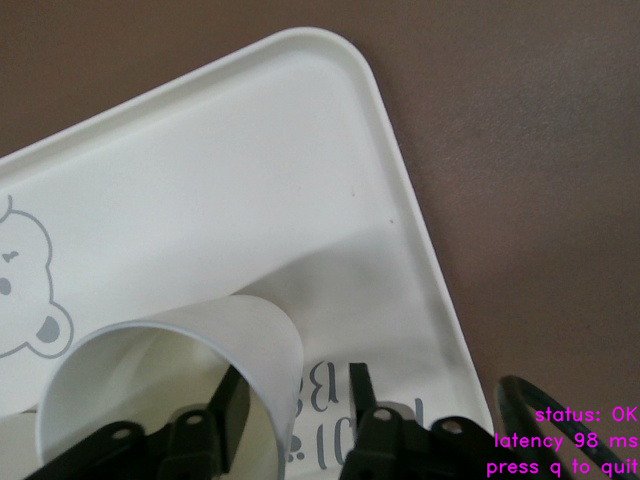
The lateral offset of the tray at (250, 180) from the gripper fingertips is 2.3 cm left.
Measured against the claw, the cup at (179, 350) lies left.
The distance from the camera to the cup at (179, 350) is 18.2 cm.
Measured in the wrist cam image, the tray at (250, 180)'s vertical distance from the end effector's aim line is 8.6 cm up.
